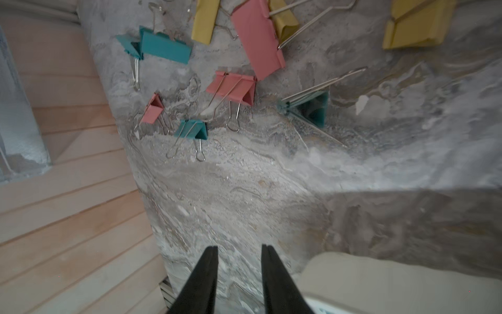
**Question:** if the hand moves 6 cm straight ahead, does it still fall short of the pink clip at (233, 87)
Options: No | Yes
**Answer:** Yes

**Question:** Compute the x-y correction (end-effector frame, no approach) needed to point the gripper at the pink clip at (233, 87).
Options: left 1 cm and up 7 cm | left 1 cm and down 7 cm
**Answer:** left 1 cm and up 7 cm

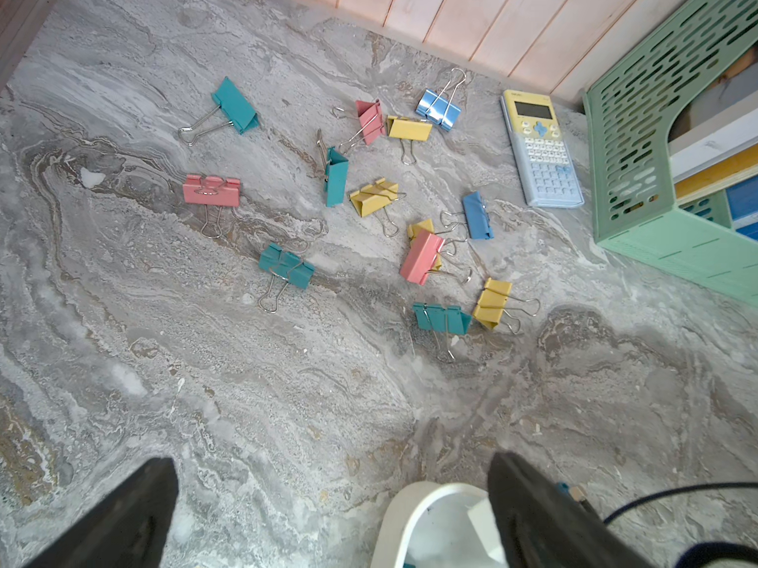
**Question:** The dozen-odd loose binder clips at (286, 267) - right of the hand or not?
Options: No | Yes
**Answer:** No

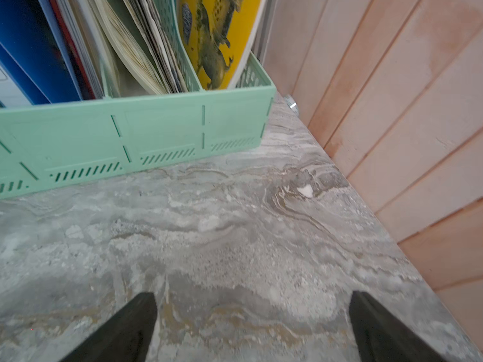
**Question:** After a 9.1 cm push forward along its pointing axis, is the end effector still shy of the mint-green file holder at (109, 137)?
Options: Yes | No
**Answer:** Yes

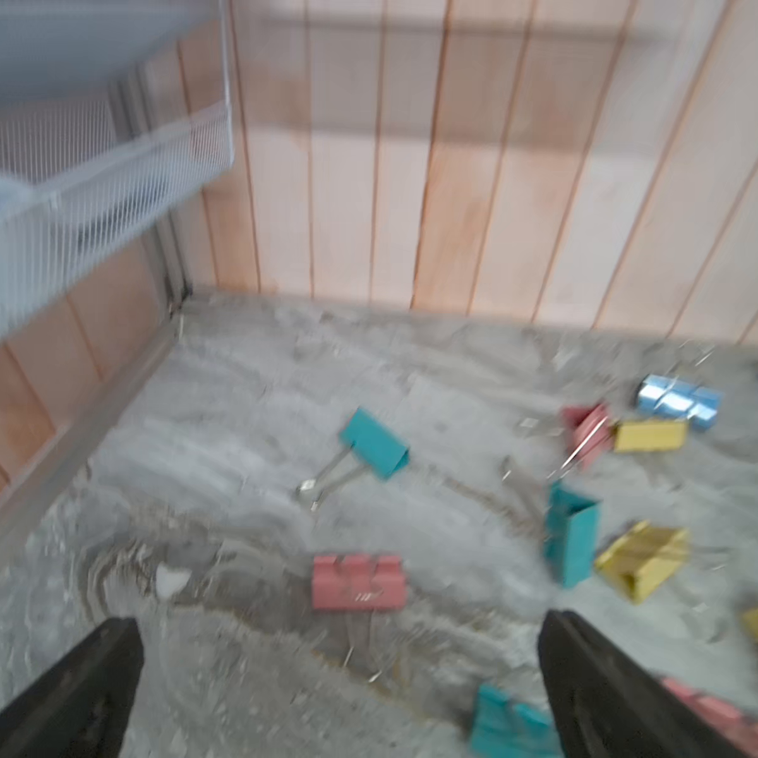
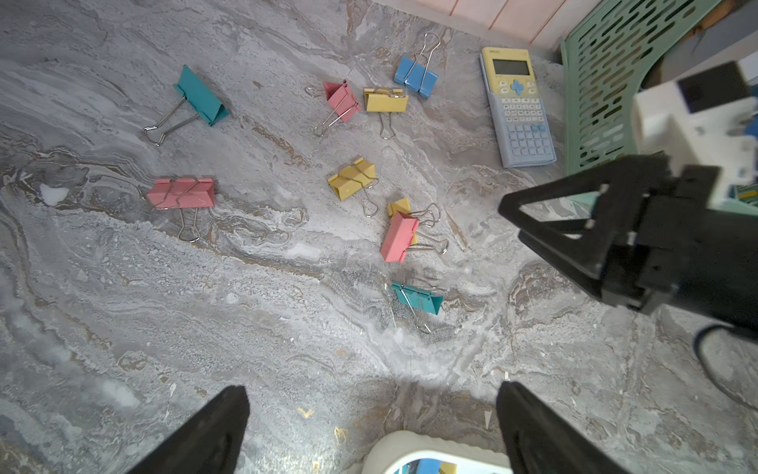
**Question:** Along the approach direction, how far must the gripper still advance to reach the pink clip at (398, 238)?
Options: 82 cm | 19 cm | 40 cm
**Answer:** 19 cm

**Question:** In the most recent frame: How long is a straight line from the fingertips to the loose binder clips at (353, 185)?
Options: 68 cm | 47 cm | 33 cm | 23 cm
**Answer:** 23 cm

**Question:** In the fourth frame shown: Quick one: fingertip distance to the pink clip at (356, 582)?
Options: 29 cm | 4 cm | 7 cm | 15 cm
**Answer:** 15 cm

